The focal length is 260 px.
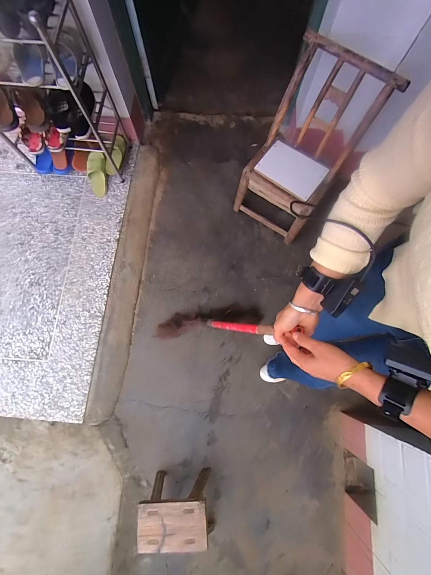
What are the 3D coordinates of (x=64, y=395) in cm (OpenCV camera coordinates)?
(-69.6, 49.5, 119.7)

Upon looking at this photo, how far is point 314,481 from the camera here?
3.695 ft

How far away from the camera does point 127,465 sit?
115.1 centimetres

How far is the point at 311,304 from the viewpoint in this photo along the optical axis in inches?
18.44

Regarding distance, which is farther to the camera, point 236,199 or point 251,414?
point 236,199

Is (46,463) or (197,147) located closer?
(46,463)

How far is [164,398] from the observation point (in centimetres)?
120.4

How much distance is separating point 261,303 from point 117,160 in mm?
1083

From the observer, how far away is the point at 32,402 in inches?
46.82

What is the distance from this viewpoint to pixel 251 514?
1087 mm

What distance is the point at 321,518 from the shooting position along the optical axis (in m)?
1.08

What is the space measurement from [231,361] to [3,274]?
4.033 feet

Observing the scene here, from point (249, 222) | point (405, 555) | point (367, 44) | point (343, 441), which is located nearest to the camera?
point (405, 555)

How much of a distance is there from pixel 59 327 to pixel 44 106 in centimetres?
97.0

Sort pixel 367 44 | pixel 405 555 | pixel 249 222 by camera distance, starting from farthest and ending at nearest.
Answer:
pixel 249 222
pixel 367 44
pixel 405 555

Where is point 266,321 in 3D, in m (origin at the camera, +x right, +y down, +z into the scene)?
(0.242, 0.164, 1.244)

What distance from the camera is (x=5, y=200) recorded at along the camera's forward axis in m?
1.42

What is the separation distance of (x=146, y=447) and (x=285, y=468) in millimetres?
619

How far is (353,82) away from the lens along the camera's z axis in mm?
916

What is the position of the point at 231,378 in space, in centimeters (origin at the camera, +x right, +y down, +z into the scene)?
(7.5, 43.4, 123.8)

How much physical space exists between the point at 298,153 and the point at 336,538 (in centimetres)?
162.7

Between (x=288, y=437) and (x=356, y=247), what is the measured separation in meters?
1.06

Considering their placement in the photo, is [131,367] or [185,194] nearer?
[131,367]
